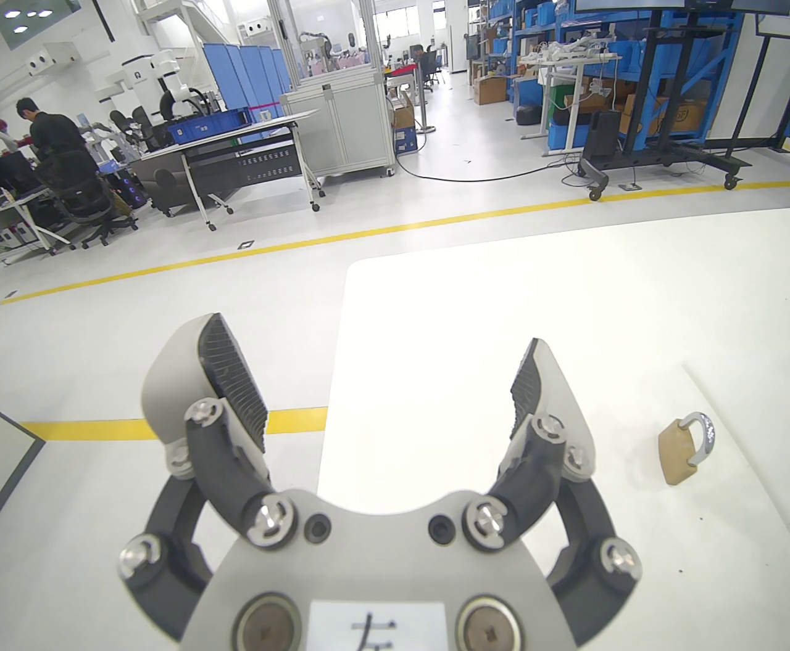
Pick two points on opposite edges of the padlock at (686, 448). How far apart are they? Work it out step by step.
Physical size ≈ 3.6 cm
Opposite edges: (670, 424), (698, 465)
Size in pixels = √((698 − 670)² + (465 − 424)²) = 50 px
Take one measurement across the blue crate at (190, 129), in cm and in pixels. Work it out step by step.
Physical size ≈ 63.1 cm
Opposite edges: (172, 135), (250, 114)
Size in pixels = √((250 − 172)² + (135 − 114)²) = 81 px
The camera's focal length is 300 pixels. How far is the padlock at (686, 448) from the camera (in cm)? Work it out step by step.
Depth = focal length × physical size ÷ size in pixels = 300 × 3.6 ÷ 50 = 21.6 cm
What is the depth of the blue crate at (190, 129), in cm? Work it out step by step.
Depth = focal length × physical size ÷ size in pixels = 300 × 63.1 ÷ 81 = 233.7 cm
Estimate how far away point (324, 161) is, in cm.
282.7
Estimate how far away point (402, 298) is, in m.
0.44
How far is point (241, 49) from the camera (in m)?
4.05
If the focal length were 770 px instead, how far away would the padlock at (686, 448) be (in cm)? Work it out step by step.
Depth = focal length × physical size ÷ size in pixels = 770 × 3.6 ÷ 50 = 55.4 cm
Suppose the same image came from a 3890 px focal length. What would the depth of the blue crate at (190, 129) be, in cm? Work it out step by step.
Depth = focal length × physical size ÷ size in pixels = 3890 × 63.1 ÷ 81 = 3030.4 cm
